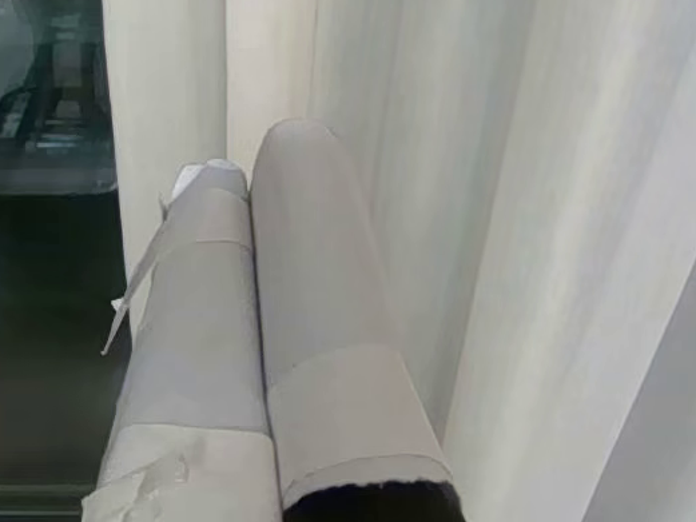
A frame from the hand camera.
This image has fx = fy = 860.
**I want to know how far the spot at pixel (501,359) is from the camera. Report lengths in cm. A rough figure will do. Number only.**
79

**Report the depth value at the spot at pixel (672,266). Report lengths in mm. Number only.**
753

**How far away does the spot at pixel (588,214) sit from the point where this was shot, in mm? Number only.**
704

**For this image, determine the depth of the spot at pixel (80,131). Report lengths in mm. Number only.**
827

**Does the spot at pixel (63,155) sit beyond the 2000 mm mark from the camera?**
no

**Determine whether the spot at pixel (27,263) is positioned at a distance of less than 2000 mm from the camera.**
yes

